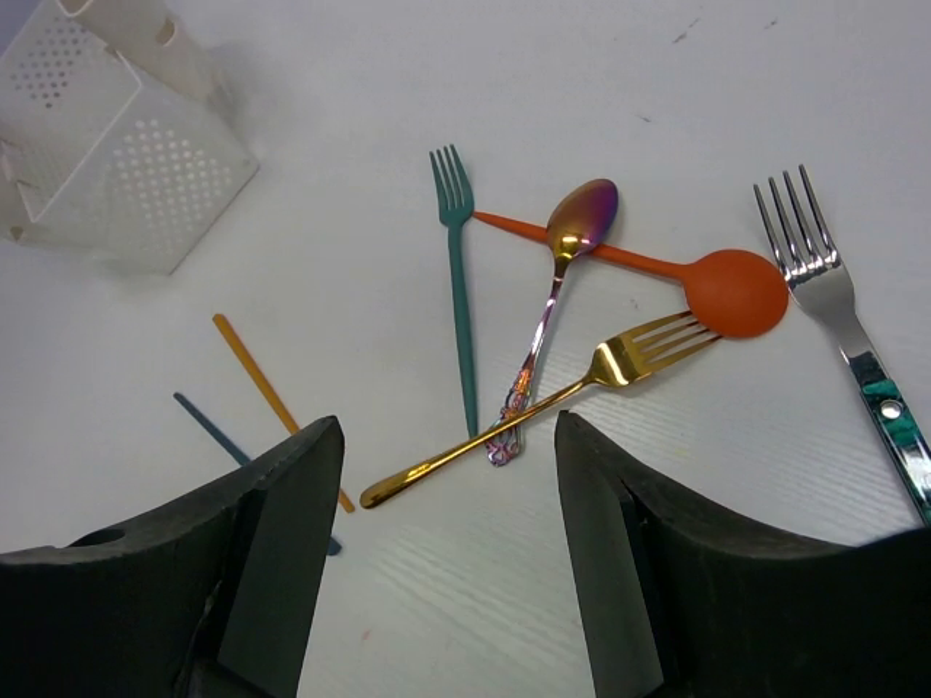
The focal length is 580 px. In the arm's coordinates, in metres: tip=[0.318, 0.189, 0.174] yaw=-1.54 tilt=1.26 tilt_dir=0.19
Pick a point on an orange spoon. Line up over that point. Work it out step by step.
Orange spoon: pixel (706, 284)
Where the gripper would land: (596, 487)
Gap right in the picture ≈ 0.063 m
Gap up in the picture ≈ 0.086 m
Picture right, in the arm's axes = (cos(yaw), sin(yaw)) = (cos(-1.54), sin(-1.54)) = (0.031, -1.000)
Picture up, in the arm's axes = (-sin(yaw), cos(yaw)) = (1.000, 0.031)
Move = gap right · picture right + gap up · picture up = 0.063 · (0.031, -1.000) + 0.086 · (1.000, 0.031) = (0.088, -0.060) m
New position = tip + move = (0.318, 0.189) + (0.088, -0.060) = (0.406, 0.129) m
Length of the move = √(0.088² + (-0.060)²) = 0.107 m
Lined up to begin with (within 0.02 m)? 0.107 ≥ 0.02, so no
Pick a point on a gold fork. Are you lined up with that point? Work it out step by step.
Gold fork: pixel (621, 362)
Where the gripper would land: (596, 487)
Gap right in the picture ≈ 0.022 m
Gap up in the picture ≈ 0.053 m
Picture right, in the arm's axes = (cos(yaw), sin(yaw)) = (cos(-1.54), sin(-1.54)) = (0.031, -1.000)
Picture up, in the arm's axes = (-sin(yaw), cos(yaw)) = (1.000, 0.031)
Move = gap right · picture right + gap up · picture up = 0.022 · (0.031, -1.000) + 0.053 · (1.000, 0.031) = (0.054, -0.020) m
New position = tip + move = (0.318, 0.189) + (0.054, -0.020) = (0.372, 0.169) m
Length of the move = √(0.054² + (-0.020)²) = 0.058 m
Lined up (within 0.02 m)? 0.058 ≥ 0.02, so no
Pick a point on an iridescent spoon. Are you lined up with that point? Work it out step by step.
Iridescent spoon: pixel (562, 262)
Where the gripper would land: (596, 487)
Gap right in the picture ≈ -0.003 m
Gap up in the picture ≈ 0.110 m
Picture right, in the arm's axes = (cos(yaw), sin(yaw)) = (cos(-1.54), sin(-1.54)) = (0.031, -1.000)
Picture up, in the arm's axes = (-sin(yaw), cos(yaw)) = (1.000, 0.031)
Move = gap right · picture right + gap up · picture up = -0.003 · (0.031, -1.000) + 0.110 · (1.000, 0.031) = (0.110, 0.006) m
New position = tip + move = (0.318, 0.189) + (0.110, 0.006) = (0.428, 0.195) m
Length of the move = √(0.110² + 0.006²) = 0.110 m
Lined up (within 0.02 m)? 0.110 ≥ 0.02, so no
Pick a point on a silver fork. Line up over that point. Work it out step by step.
Silver fork: pixel (829, 298)
Where the gripper would land: (596, 487)
Gap right in the picture ≈ 0.111 m
Gap up in the picture ≈ 0.073 m
Picture right, in the arm's axes = (cos(yaw), sin(yaw)) = (cos(-1.54), sin(-1.54)) = (0.031, -1.000)
Picture up, in the arm's axes = (-sin(yaw), cos(yaw)) = (1.000, 0.031)
Move = gap right · picture right + gap up · picture up = 0.111 · (0.031, -1.000) + 0.073 · (1.000, 0.031) = (0.076, -0.109) m
New position = tip + move = (0.318, 0.189) + (0.076, -0.109) = (0.394, 0.080) m
Length of the move = √(0.076² + (-0.109)²) = 0.133 m
Lined up to begin with (within 0.02 m)? 0.133 ≥ 0.02, so no
